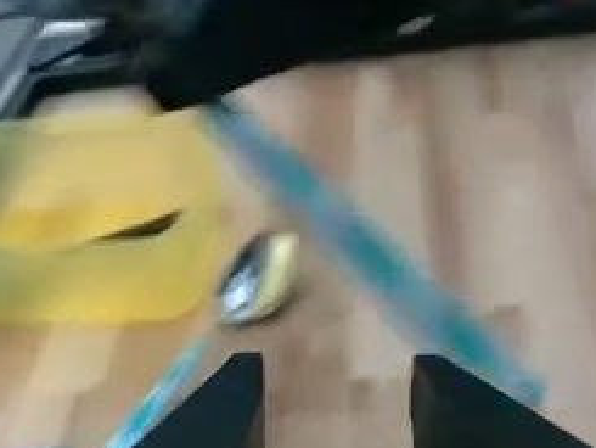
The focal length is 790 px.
depth to the surface at x=560, y=49 = 59.9cm
far object the surface at x=47, y=298 vs the surface at x=353, y=437 = The surface at x=47, y=298
the surface at x=88, y=322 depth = 44.9cm
